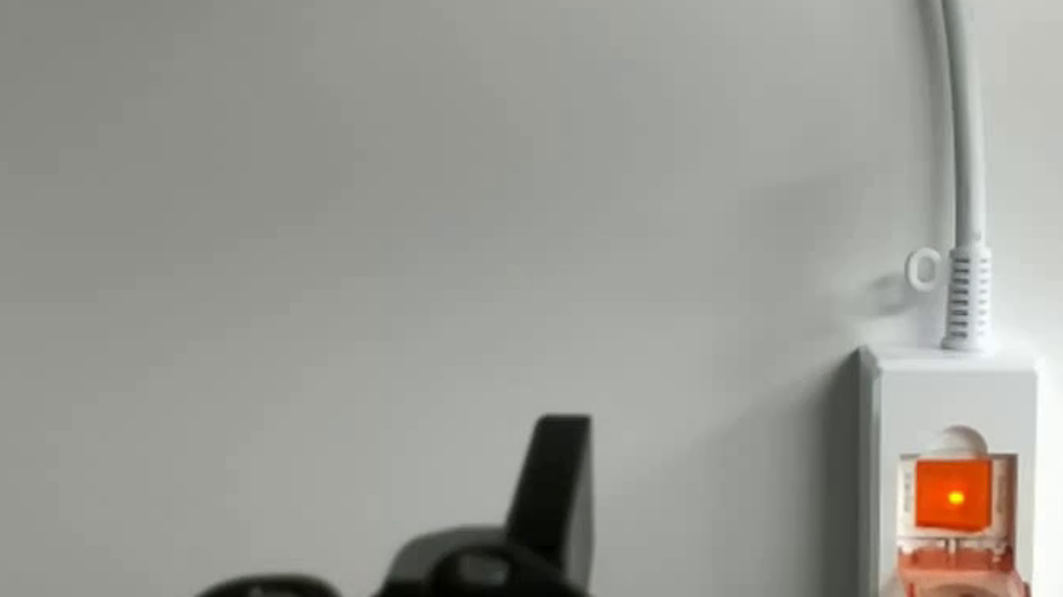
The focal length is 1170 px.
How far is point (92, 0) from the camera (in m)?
0.36
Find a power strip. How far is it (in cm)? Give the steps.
Pixel: (946, 402)
Opposite edges: (864, 534), (1032, 535)
Size in pixels = √((1032 - 864)² + (535 - 534)²) = 168 px
Physical size ≈ 4.9 cm
Depth = focal length × physical size / size in pixels = 1170 × 4.9 / 168 = 34.1 cm
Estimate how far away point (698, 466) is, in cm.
37.6
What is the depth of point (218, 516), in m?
0.39
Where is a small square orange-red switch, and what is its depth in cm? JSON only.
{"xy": [953, 482], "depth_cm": 34.8}
